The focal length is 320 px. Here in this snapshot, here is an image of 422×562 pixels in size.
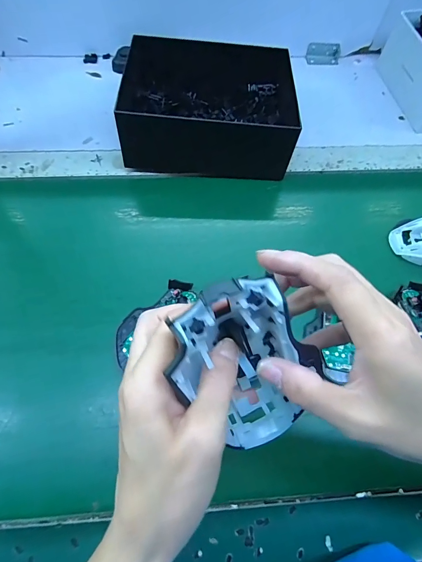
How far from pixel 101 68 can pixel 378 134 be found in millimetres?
492

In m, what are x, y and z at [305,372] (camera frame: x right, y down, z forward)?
(0.049, 0.047, 0.167)

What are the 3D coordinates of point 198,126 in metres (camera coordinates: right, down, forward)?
(-0.016, -0.209, 0.439)

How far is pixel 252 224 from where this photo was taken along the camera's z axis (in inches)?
16.89

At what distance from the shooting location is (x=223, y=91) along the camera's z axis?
0.515 metres

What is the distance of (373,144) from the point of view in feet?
1.692

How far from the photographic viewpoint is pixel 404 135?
52.9 cm

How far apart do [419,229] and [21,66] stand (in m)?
0.692

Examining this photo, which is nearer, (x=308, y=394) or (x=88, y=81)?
(x=308, y=394)

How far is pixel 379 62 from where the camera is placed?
0.609 meters

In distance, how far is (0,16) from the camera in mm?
592

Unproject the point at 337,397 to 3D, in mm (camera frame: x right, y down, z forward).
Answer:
(63, 59, 162)

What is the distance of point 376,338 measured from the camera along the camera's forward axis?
0.503ft

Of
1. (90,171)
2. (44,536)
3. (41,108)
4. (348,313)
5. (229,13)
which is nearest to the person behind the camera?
(348,313)

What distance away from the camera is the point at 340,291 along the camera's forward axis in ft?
0.525

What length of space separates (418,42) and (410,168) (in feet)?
0.676

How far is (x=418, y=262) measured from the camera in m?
0.415

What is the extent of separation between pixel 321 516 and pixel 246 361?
0.211 meters

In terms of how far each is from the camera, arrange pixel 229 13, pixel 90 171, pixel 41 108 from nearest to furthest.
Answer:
pixel 90 171
pixel 41 108
pixel 229 13

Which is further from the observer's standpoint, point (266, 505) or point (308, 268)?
point (266, 505)

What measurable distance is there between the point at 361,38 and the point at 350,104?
0.492ft

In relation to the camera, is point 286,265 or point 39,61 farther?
point 39,61

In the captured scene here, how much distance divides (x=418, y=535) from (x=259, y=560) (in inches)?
5.91
